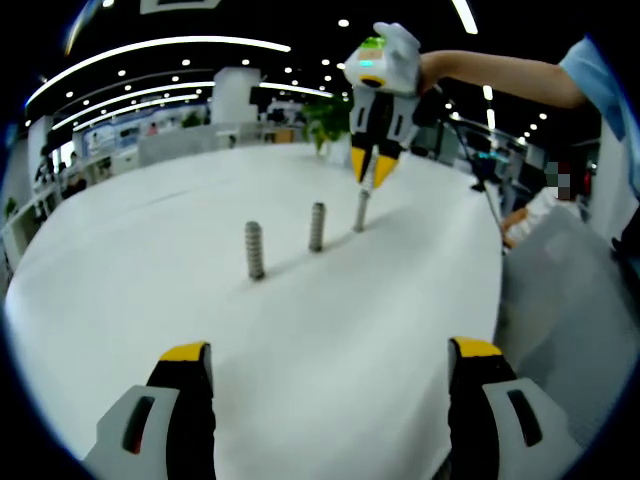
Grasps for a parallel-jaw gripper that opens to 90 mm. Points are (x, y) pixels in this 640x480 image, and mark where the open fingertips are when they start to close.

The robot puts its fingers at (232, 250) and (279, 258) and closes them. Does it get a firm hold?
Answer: Yes

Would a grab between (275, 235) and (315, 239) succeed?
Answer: No

